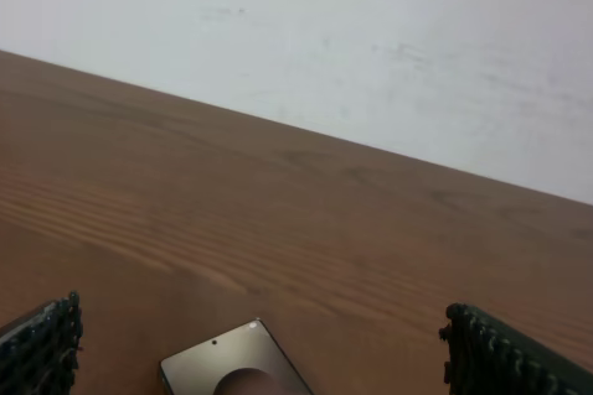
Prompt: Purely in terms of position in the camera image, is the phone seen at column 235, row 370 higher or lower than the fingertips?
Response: lower

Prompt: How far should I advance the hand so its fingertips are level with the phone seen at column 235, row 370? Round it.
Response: approximately 0.10 metres

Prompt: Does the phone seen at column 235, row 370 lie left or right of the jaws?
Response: left

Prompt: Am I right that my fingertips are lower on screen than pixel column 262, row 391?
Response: no

